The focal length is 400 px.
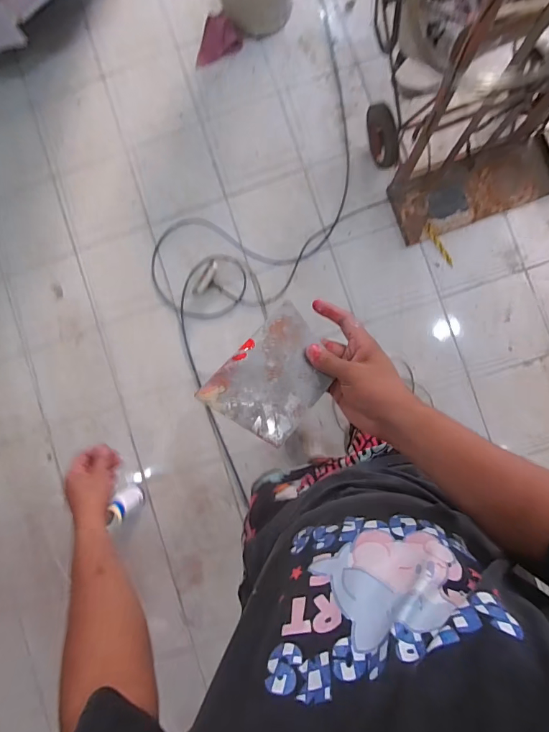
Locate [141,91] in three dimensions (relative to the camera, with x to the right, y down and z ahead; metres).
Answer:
(-0.529, -1.093, 1.597)

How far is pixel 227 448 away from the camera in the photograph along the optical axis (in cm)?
149.6

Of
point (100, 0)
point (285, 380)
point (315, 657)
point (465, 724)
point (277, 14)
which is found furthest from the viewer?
point (100, 0)

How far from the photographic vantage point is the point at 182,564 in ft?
4.895

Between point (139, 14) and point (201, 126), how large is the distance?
558 millimetres

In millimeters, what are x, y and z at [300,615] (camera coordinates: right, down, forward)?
(20, 193, 311)

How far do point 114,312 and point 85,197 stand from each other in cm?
47.6

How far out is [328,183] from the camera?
1465 millimetres

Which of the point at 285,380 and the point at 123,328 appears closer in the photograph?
the point at 285,380

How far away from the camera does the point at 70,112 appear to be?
1630 millimetres

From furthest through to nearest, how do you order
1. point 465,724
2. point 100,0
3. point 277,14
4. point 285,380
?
point 100,0, point 277,14, point 285,380, point 465,724

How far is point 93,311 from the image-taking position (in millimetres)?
1570

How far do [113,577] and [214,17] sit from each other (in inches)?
75.68

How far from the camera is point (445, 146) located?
1433 millimetres

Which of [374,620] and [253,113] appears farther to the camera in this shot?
[253,113]

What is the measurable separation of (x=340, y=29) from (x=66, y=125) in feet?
3.770

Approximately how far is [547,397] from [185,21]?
1976 mm

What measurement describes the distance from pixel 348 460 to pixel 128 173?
1426mm

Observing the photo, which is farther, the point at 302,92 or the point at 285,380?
the point at 302,92

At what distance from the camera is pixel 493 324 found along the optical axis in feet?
4.688

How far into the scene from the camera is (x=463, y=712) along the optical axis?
0.203 meters

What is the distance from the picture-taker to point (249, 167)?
151.2 centimetres

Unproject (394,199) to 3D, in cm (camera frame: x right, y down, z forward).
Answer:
(43.4, -60.3, 145.2)
